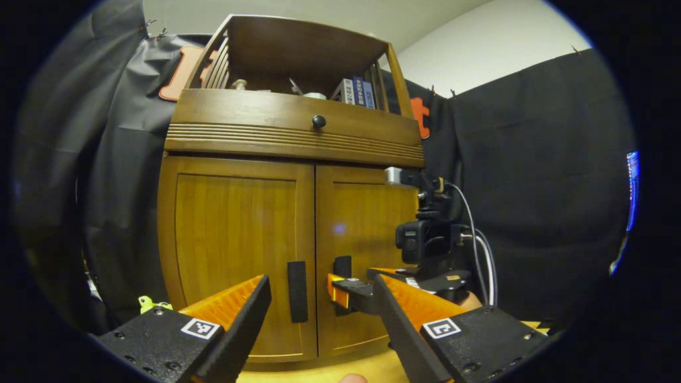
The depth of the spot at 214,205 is 276 mm.
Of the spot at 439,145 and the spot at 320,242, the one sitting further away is the spot at 439,145.
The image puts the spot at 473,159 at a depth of 1008 mm.
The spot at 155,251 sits 476 mm from the camera.
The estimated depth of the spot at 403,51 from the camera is 1704 mm.
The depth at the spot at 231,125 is 300 mm.
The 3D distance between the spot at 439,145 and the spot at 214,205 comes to 1144 mm.
